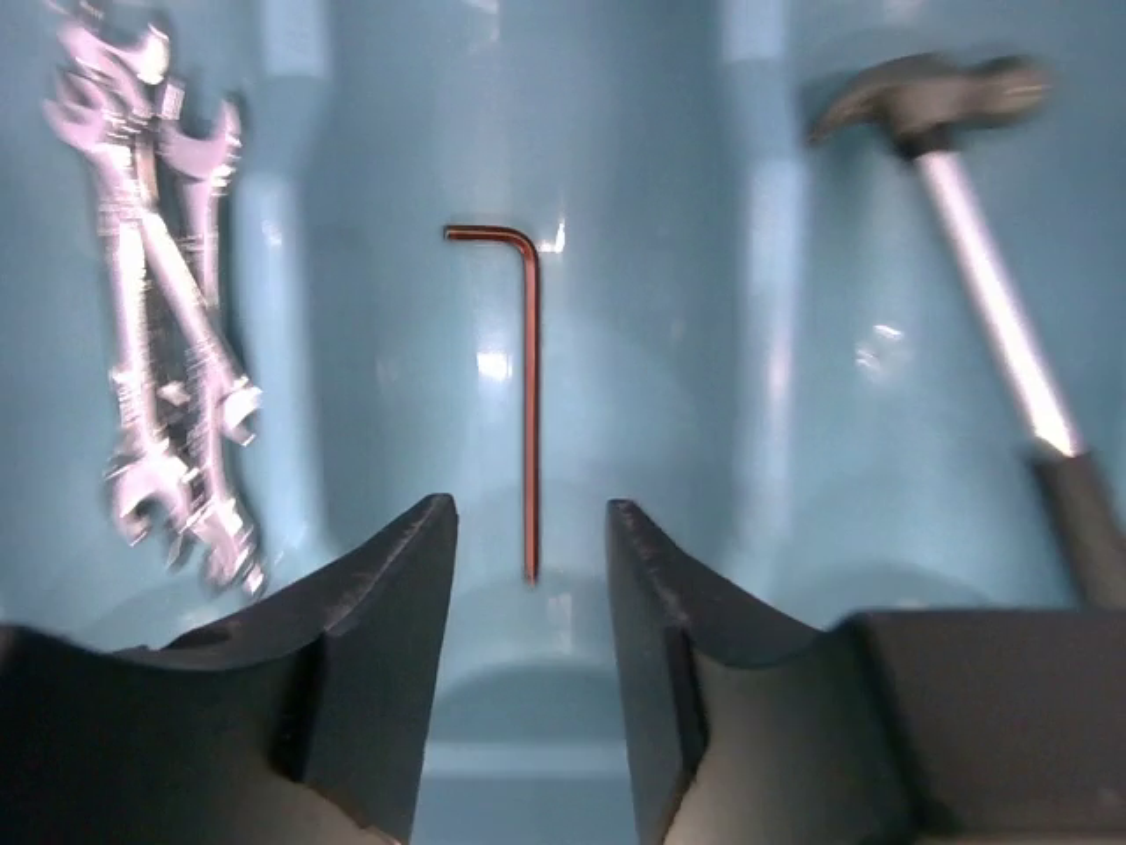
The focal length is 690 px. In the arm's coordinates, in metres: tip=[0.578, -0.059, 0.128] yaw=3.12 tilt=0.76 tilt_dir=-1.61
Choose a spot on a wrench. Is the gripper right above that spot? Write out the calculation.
Wrench: pixel (146, 470)
Where the gripper would land: (538, 453)
Gap right in the image: about -0.135 m
Gap up in the image: about -0.007 m
Image right, in the arm's axes = (cos(yaw), sin(yaw)) = (cos(3.12), sin(3.12)) = (-1.000, 0.022)
Image up, in the arm's axes = (-sin(yaw), cos(yaw)) = (-0.022, -1.000)
Move = gap right * image right + gap up * image up = -0.135 * (-1.000, 0.022) + (-0.007) * (-0.022, -1.000) = (0.135, 0.004) m
Target = tip + move = (0.578, -0.059) + (0.135, 0.004) = (0.713, -0.055) m
Distance to move = sqrt(0.135^2 + 0.004^2) = 0.135 m
Lined up (within 0.02 m)? 0.135 >= 0.02, so no
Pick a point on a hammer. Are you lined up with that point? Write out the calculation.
Hammer: pixel (921, 95)
Where the gripper would land: (538, 453)
Gap right in the image: about 0.110 m
Gap up in the image: about 0.107 m
Image right, in the arm's axes = (cos(yaw), sin(yaw)) = (cos(3.12), sin(3.12)) = (-1.000, 0.022)
Image up, in the arm's axes = (-sin(yaw), cos(yaw)) = (-0.022, -1.000)
Move = gap right * image right + gap up * image up = 0.110 * (-1.000, 0.022) + 0.107 * (-0.022, -1.000) = (-0.112, -0.105) m
Target = tip + move = (0.578, -0.059) + (-0.112, -0.105) = (0.466, -0.164) m
Distance to move = sqrt((-0.112)^2 + (-0.105)^2) = 0.154 m
Lined up (within 0.02 m)? 0.154 >= 0.02, so no
